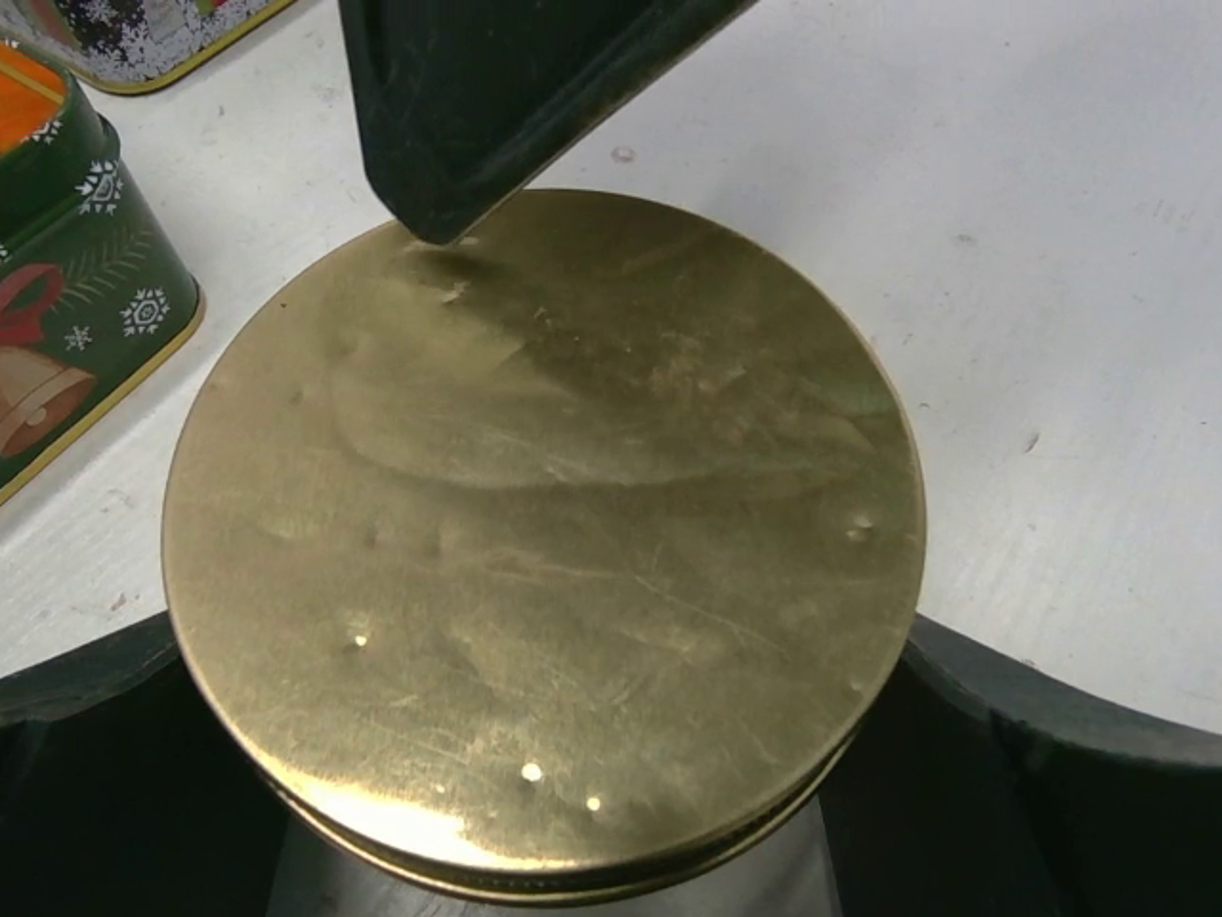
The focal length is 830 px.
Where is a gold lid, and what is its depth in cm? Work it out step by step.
Location: (548, 533)
Opposite edges: (260, 770), (839, 314)
Size in pixels = sqrt((839 - 260)^2 + (770 - 314)^2) = 737 px
Actual size: about 7.9 cm
Depth = focal length * actual size / size in pixels = 830 * 7.9 / 737 = 8.9 cm
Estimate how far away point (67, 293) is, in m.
0.148
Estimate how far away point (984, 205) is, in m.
0.206
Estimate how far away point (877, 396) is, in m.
0.094
